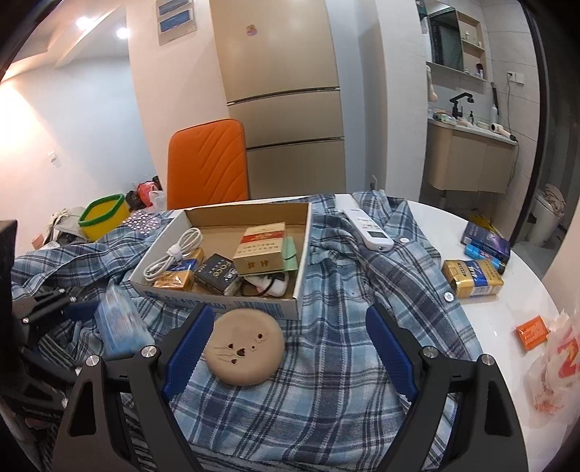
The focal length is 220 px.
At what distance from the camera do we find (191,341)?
0.085m

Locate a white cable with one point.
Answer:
(174, 254)

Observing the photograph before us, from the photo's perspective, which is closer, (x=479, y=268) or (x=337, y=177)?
(x=479, y=268)

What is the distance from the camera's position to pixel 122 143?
221.2 centimetres

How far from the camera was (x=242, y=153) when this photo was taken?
1.851ft

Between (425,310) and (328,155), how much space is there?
3.113ft

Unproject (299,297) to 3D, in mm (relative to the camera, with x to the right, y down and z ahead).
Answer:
(10, 53, 220)

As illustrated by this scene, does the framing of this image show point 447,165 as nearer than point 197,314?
No

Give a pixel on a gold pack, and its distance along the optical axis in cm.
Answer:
(471, 278), 20.1 cm

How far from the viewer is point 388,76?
765mm

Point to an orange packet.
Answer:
(531, 332)

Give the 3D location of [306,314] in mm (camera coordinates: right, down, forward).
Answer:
(18, 75, 235)

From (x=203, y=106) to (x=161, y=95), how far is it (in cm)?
39.0

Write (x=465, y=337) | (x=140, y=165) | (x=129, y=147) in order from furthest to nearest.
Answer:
1. (x=140, y=165)
2. (x=129, y=147)
3. (x=465, y=337)

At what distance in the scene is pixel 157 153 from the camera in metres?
1.485

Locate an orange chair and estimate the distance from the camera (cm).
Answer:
[207, 163], 62.5 cm

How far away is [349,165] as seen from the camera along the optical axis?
1541mm

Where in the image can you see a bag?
[558,378]

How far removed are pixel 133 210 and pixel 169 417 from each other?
329.9cm

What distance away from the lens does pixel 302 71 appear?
749 millimetres

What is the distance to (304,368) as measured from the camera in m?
0.184

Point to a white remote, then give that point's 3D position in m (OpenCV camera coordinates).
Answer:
(366, 225), at (0.110, -0.028, 0.305)

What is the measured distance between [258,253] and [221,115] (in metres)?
1.477
